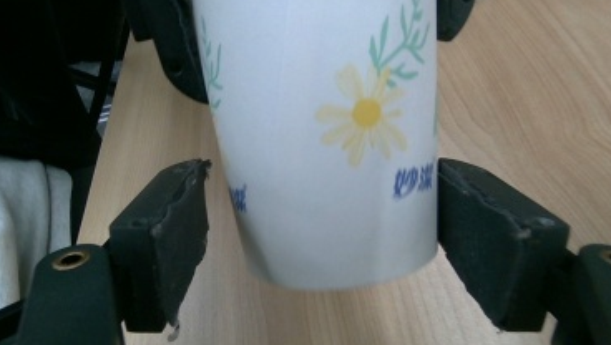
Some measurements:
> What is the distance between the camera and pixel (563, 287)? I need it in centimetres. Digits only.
6.3
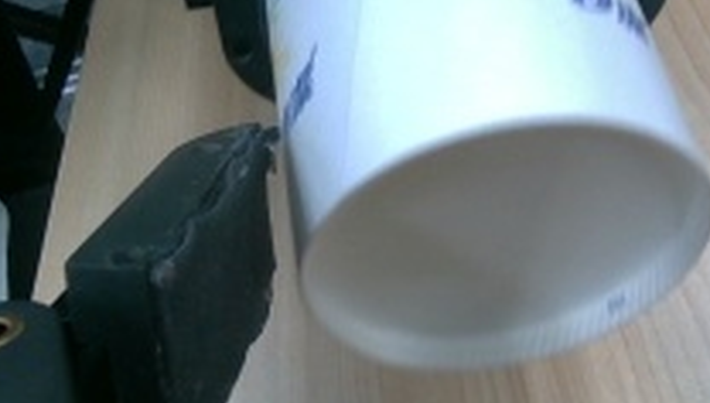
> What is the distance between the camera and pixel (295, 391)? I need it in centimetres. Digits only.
21.7
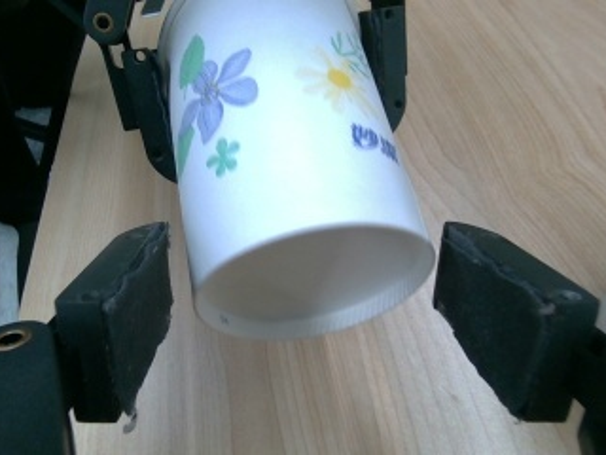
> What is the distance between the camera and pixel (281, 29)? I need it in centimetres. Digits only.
8.7
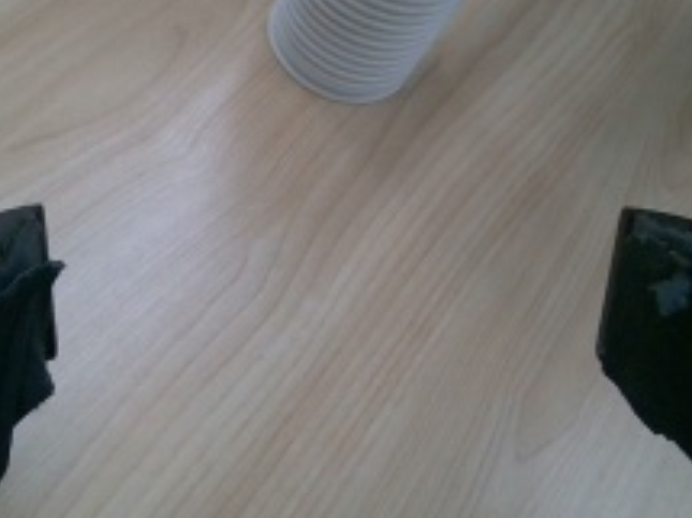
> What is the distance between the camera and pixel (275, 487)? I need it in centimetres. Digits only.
24.0
